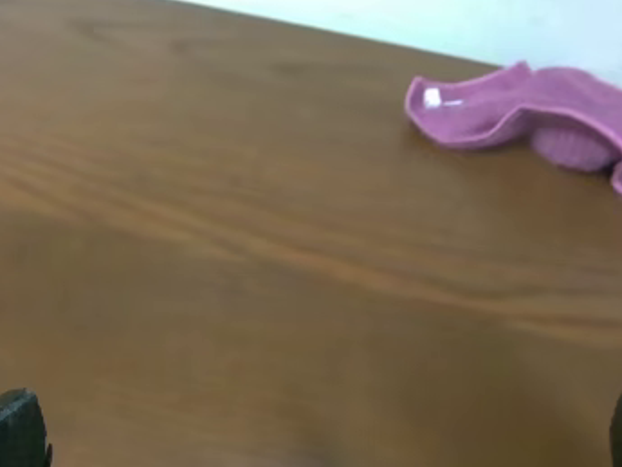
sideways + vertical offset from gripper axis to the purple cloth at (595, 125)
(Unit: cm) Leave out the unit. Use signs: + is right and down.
(20.1, 4.4)

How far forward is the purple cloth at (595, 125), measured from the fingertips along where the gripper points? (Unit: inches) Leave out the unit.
13.7

